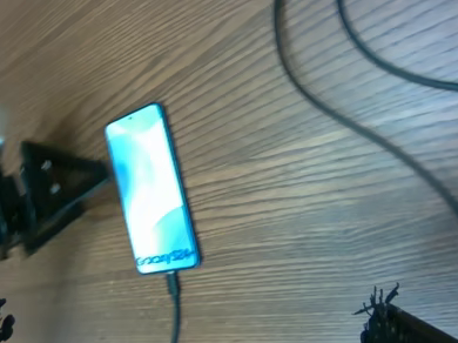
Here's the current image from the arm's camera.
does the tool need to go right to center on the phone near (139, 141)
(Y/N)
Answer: N
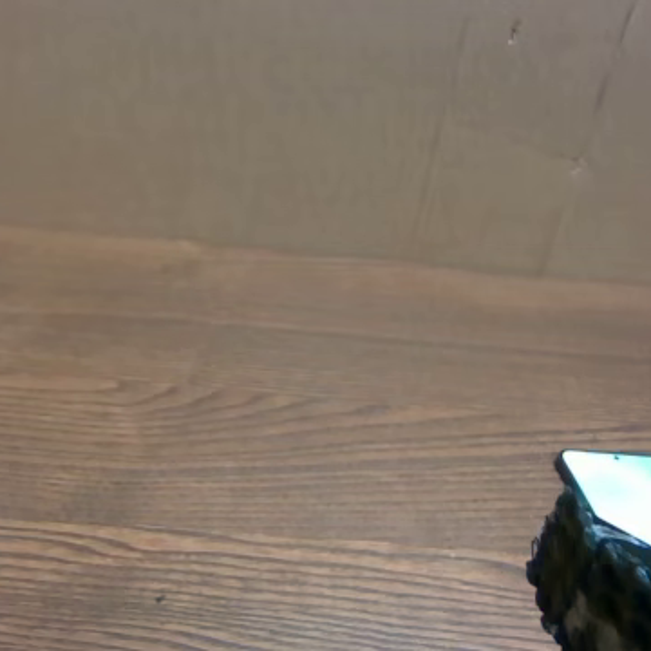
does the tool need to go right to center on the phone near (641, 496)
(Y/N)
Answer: Y
